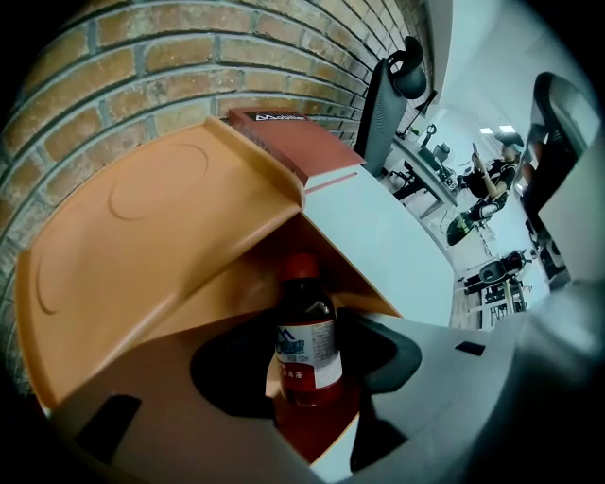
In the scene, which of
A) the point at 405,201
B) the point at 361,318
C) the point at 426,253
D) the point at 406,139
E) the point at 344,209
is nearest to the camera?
the point at 361,318

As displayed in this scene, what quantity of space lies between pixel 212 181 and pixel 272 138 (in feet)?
0.512

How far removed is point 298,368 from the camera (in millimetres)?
75

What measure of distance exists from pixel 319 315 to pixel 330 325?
0.010 metres

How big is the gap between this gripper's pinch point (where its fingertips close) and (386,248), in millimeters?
155

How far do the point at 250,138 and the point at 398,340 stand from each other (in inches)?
11.42

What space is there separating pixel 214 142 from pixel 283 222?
9.5 centimetres

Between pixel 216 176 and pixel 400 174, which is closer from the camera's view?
pixel 216 176

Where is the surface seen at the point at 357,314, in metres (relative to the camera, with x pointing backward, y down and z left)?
(-0.077, 0.044, -0.032)

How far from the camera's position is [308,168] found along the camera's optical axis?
17.3cm

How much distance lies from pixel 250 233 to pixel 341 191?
7.48 inches

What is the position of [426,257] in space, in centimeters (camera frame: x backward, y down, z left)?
(-23.0, 3.3, -24.3)

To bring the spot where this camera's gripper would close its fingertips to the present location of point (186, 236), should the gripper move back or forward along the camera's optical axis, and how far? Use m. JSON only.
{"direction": "back", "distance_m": 0.048}

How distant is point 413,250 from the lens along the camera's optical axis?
0.223m

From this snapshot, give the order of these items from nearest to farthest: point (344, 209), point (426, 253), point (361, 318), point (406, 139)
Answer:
point (361, 318), point (344, 209), point (426, 253), point (406, 139)

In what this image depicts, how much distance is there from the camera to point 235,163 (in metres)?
0.091

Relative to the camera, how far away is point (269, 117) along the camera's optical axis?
21.4 centimetres

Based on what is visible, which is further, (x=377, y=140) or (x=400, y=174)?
(x=400, y=174)

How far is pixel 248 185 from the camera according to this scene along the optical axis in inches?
3.35

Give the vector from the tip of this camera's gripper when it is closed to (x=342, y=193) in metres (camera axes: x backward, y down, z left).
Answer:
(-0.111, -0.131, -0.055)

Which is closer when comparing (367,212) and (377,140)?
(367,212)

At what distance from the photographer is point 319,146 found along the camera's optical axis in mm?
211

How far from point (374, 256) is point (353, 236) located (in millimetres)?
42

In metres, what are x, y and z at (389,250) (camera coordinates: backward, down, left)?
(-0.201, 0.014, -0.133)

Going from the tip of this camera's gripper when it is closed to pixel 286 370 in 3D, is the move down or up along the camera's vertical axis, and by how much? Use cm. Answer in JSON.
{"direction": "down", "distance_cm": 3.5}

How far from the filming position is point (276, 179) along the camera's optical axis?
89mm

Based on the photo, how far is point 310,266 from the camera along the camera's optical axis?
97 millimetres
